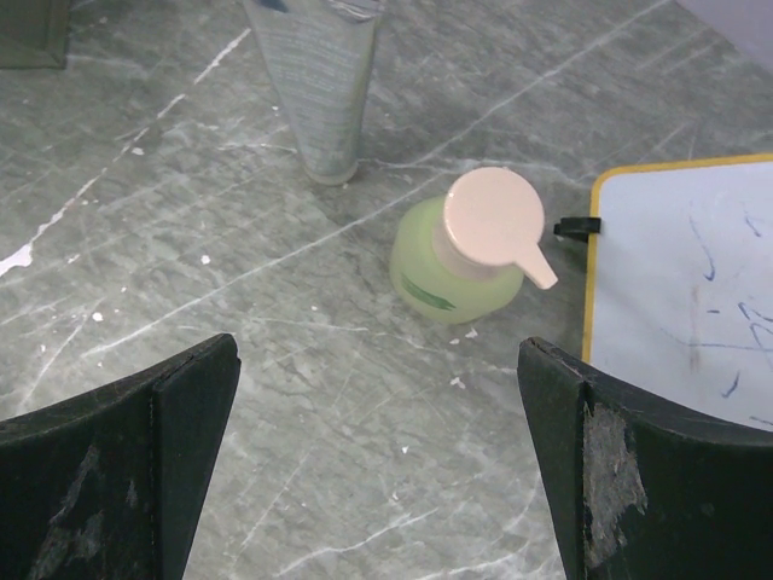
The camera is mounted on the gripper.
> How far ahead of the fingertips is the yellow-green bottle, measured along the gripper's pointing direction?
Looks like 7.0cm.
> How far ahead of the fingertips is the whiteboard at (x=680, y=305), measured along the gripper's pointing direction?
Looks like 12.8cm.
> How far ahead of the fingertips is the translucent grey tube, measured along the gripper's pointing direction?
Looks like 17.4cm.
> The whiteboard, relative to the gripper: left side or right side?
Right, no doubt.
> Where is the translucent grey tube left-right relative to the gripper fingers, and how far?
Just about 3.8cm to the left.
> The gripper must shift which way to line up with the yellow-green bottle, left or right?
My answer: right.
